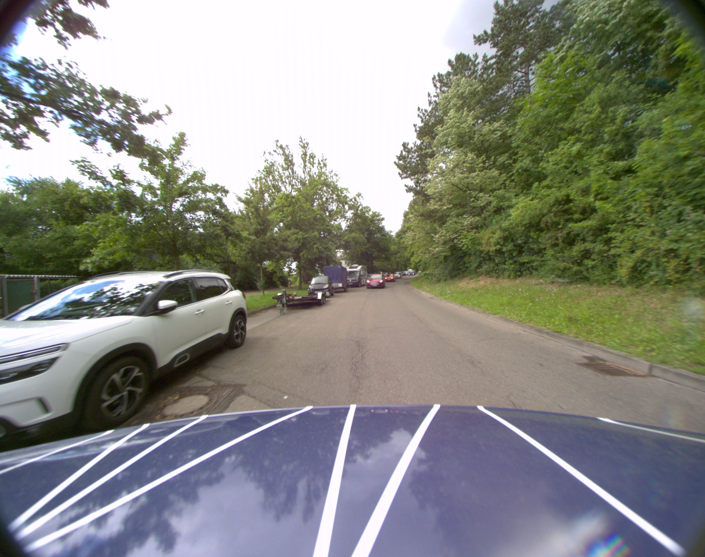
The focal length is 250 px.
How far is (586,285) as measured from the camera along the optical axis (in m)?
7.33

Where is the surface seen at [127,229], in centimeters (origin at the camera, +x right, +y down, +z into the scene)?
(-712, -164, 779)

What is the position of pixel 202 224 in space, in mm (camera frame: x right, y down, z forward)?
(-5283, -1972, 8643)

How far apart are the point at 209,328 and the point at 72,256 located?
1859 centimetres

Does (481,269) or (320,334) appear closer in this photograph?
(320,334)

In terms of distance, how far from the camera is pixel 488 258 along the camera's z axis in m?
16.2

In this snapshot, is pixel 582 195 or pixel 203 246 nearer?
pixel 582 195

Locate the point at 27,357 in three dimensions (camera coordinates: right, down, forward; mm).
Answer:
(-2866, 668, 2174)

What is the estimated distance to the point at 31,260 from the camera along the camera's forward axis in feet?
48.2

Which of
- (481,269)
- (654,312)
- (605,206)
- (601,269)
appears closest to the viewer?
(654,312)

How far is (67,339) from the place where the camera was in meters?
2.53

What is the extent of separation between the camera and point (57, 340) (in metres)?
2.52

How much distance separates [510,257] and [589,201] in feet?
21.1

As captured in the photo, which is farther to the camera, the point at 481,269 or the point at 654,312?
the point at 481,269

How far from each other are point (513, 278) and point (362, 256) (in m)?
37.0

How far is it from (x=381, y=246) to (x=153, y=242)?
42900 millimetres

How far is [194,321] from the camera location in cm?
399

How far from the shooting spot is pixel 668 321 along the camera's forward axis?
4249 mm

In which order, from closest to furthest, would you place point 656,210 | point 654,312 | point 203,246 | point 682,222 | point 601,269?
1. point 654,312
2. point 682,222
3. point 656,210
4. point 601,269
5. point 203,246

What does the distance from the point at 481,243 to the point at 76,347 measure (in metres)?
16.1

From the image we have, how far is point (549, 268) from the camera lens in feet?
32.1

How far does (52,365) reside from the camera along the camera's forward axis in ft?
7.05

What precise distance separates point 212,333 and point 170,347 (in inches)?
40.5
